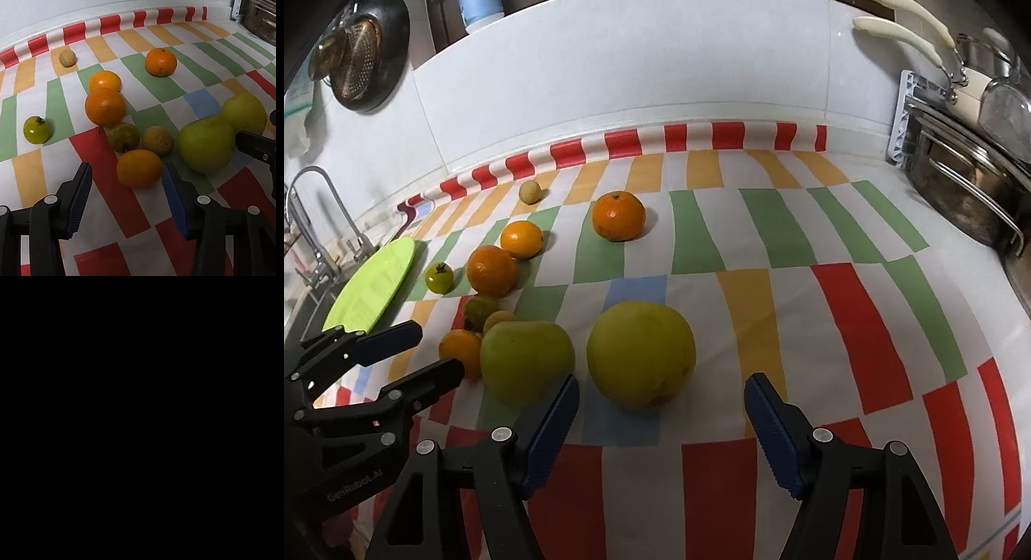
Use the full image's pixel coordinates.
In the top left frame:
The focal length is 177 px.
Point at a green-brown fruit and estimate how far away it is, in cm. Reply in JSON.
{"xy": [123, 136], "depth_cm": 14.6}
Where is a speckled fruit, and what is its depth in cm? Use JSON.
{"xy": [157, 140], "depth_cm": 14.3}
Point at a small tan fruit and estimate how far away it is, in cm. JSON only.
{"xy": [67, 58], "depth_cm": 24.7}
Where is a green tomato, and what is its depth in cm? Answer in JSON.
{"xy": [36, 129], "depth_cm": 15.8}
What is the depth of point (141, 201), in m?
0.132
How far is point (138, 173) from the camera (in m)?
0.123
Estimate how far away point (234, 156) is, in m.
0.149
